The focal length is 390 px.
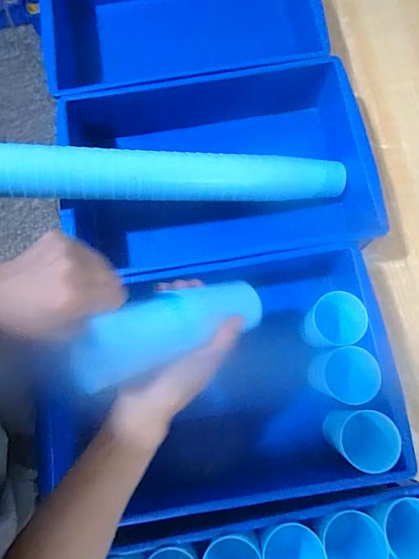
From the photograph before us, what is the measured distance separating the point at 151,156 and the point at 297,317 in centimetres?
29.1

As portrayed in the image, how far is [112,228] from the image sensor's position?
23.12 inches

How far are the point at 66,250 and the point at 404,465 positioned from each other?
411 millimetres

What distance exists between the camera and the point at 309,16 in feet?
2.34

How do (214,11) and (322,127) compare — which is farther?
(214,11)

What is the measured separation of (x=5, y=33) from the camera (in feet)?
5.59

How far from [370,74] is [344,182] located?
0.898 ft

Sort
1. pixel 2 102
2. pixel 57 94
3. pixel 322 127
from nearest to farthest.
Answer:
pixel 57 94 → pixel 322 127 → pixel 2 102

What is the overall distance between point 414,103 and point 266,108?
26.3 centimetres

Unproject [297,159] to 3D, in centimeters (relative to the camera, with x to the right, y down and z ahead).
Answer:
(12.2, -16.7, 54.8)

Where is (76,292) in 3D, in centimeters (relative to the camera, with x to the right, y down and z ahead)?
(-9.8, 0.9, 28.8)

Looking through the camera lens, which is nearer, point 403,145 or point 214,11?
point 403,145

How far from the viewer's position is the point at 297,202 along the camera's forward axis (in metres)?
0.58

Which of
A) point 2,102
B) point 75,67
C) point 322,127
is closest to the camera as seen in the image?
point 322,127

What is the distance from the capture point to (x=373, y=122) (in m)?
0.65

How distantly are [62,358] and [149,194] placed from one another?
0.809 feet

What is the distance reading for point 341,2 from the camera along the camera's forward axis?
0.73 metres

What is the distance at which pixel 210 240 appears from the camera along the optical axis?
596 millimetres

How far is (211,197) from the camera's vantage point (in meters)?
0.53

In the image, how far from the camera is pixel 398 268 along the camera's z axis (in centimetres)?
58.8

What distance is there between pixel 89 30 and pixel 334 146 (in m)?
0.46

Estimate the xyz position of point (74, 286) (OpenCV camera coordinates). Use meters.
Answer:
(-0.099, 0.005, 0.288)

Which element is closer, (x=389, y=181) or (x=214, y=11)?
(x=389, y=181)
